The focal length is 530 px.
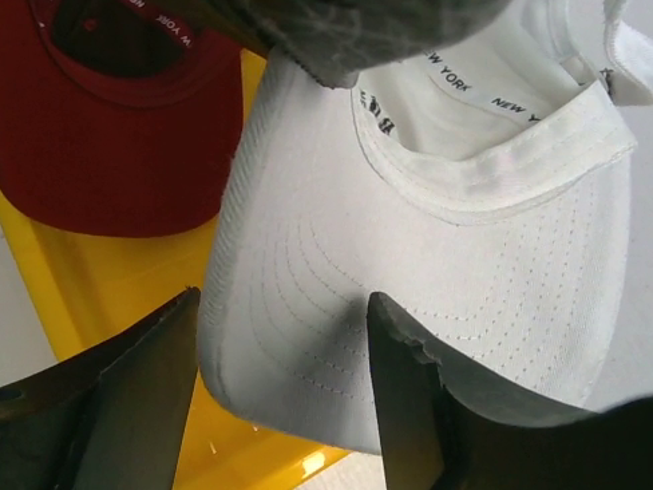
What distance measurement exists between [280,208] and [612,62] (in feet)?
0.555

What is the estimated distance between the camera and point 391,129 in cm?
19.8

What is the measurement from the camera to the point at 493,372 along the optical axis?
0.093m

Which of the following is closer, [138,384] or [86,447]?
[86,447]

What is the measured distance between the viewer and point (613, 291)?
0.188 m

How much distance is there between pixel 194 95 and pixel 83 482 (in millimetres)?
282

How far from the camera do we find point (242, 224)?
0.325 feet

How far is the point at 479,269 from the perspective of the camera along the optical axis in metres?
0.181

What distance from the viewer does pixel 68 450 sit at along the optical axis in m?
0.065

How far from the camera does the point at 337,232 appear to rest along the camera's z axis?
0.141 m

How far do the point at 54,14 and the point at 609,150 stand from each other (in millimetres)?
311

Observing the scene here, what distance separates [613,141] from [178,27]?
26.4 cm

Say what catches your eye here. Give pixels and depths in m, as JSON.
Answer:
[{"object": "red cap", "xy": [105, 119], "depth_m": 0.270}]

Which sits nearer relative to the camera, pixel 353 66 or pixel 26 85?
pixel 353 66

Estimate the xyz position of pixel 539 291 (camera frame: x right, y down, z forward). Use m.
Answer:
(0.074, 0.016, 0.185)

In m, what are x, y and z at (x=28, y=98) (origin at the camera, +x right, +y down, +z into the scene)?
(-0.126, -0.062, 0.215)

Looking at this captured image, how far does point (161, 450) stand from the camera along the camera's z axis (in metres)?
0.108

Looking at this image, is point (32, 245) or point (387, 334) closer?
point (387, 334)
